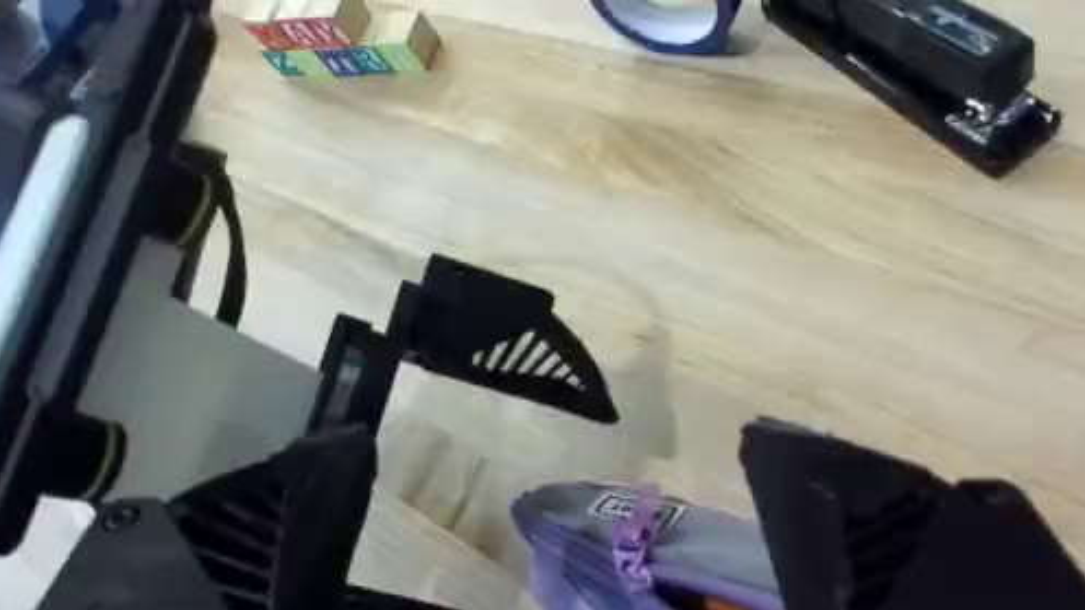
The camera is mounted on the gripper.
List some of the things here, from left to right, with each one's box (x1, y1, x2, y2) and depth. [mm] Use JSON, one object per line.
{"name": "wooden letter block", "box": [282, 50, 335, 79], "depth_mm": 633}
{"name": "wooden letter block", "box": [317, 50, 365, 79], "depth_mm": 617}
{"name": "wooden letter block", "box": [348, 48, 394, 74], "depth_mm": 604}
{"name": "wooden letter block", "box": [363, 11, 442, 74], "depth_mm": 572}
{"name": "black stapler", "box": [763, 0, 1061, 177], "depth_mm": 373}

